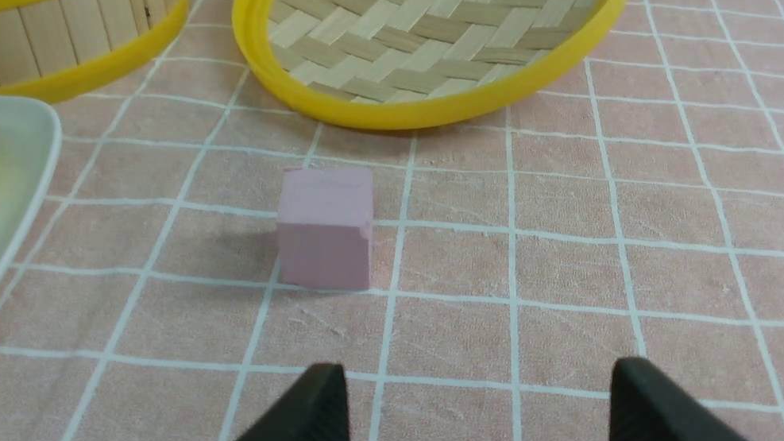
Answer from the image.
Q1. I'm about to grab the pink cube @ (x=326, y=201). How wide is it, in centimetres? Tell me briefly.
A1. The pink cube @ (x=326, y=201) has a width of 3 centimetres.

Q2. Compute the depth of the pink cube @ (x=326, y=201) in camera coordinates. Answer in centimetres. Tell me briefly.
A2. The pink cube @ (x=326, y=201) sits 27 centimetres from the camera.

